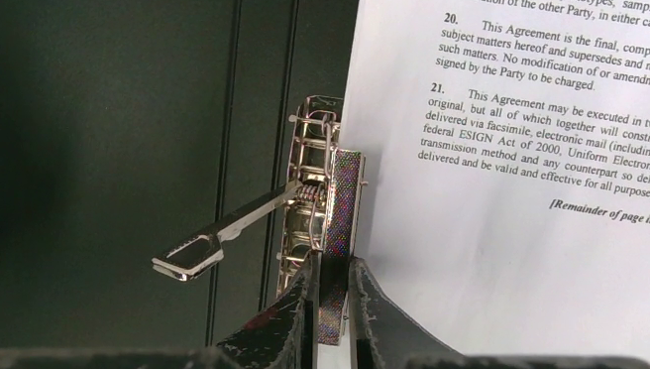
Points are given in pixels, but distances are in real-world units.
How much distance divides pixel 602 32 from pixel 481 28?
0.038 meters

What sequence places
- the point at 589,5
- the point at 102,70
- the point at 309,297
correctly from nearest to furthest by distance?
the point at 309,297, the point at 589,5, the point at 102,70

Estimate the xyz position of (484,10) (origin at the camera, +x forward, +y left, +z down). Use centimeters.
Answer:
(13.7, -5.1, -5.5)

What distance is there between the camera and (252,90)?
5.93 inches

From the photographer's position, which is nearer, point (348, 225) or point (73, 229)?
point (348, 225)

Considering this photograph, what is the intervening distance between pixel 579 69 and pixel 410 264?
8.3 cm

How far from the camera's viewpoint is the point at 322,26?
5.71 inches

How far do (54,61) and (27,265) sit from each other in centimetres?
7.9

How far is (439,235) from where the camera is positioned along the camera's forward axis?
0.473 feet

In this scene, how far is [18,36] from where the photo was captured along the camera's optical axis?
16.2cm

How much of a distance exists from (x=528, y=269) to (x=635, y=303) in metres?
0.039

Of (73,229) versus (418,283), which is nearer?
(418,283)

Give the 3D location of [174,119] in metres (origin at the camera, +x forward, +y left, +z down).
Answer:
(0.156, 0.053, -0.023)

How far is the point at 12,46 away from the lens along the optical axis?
16.2 centimetres

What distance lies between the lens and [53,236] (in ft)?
0.554

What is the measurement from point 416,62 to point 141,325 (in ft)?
0.465

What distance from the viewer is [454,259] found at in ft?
0.474

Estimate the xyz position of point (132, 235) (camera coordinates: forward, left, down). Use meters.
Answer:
(0.164, 0.072, 0.019)

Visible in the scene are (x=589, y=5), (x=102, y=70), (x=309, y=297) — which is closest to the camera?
(x=309, y=297)

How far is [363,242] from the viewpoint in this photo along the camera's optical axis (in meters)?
0.148

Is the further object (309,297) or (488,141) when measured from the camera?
(488,141)

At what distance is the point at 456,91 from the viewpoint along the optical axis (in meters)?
0.140

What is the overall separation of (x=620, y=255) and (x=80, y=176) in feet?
0.639
